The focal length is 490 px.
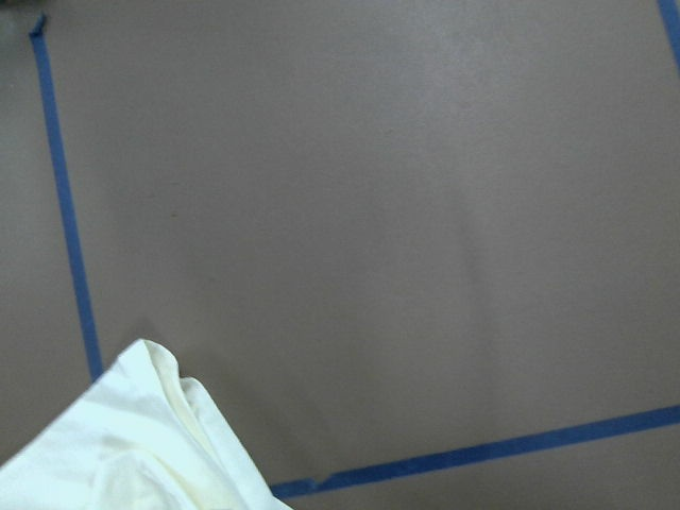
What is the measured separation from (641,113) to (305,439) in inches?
11.05

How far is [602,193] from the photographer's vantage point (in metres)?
0.289

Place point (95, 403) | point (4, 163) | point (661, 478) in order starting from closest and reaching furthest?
1. point (661, 478)
2. point (95, 403)
3. point (4, 163)

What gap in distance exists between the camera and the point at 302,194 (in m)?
0.316

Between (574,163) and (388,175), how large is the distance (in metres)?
0.111

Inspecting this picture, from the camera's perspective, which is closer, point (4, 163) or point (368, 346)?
point (368, 346)

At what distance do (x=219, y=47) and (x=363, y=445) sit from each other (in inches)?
10.86

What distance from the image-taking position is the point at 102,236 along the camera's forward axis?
1.095 feet

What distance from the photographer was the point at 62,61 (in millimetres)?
350

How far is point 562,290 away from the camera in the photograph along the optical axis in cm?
28.8

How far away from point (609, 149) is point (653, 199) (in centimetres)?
3.8

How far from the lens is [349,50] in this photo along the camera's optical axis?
32.0 cm

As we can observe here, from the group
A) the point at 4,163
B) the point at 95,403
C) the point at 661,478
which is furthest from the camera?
the point at 4,163

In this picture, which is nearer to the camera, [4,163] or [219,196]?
[219,196]

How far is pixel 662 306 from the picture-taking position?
27.9 cm

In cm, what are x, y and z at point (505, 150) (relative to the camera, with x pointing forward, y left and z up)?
(30.0, -10.0, 6.3)

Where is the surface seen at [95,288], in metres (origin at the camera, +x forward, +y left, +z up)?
(0.331, 0.166, -0.024)

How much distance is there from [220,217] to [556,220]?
8.24 inches

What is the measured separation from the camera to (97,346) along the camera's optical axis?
327 millimetres

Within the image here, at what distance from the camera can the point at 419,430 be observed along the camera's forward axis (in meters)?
0.293

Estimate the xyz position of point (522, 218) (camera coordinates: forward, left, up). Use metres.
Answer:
(0.295, -0.109, 0.021)

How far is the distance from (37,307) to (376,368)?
9.24 inches

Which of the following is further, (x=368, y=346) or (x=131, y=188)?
(x=131, y=188)
